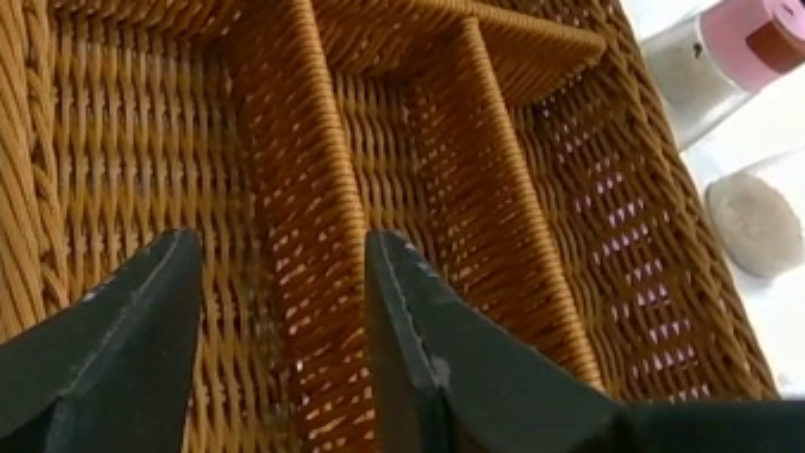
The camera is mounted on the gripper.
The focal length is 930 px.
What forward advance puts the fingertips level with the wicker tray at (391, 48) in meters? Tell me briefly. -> Around 0.188 m forward.
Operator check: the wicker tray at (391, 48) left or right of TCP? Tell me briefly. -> Right, no doubt.
